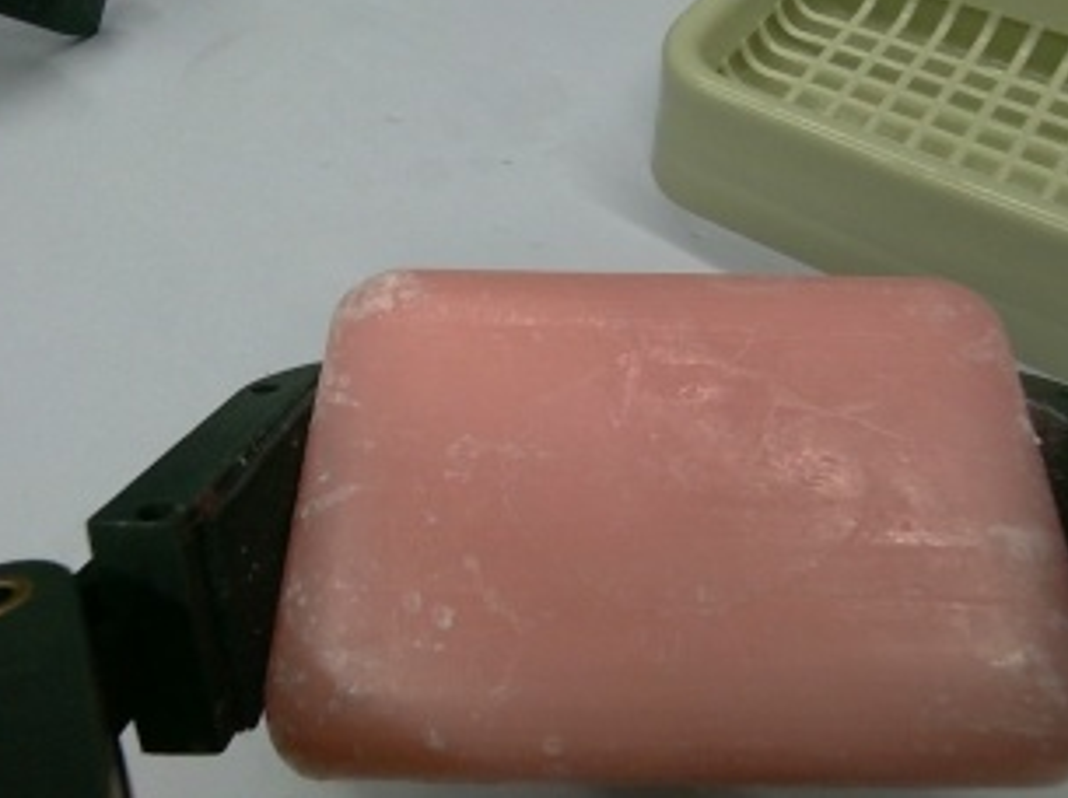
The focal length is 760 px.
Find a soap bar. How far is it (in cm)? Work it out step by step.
Pixel: (681, 561)
Edges: (295, 528), (1059, 528)
Size in pixels = 1059 − 295 = 764 px
Actual size ≈ 7.0 cm
Depth = focal length × actual size / size in pixels = 760 × 7.0 / 764 = 7.0 cm
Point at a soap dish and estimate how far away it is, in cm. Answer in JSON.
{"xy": [1017, 124], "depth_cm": 17.2}
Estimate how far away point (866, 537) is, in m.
0.068
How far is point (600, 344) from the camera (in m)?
0.078
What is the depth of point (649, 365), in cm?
7.6
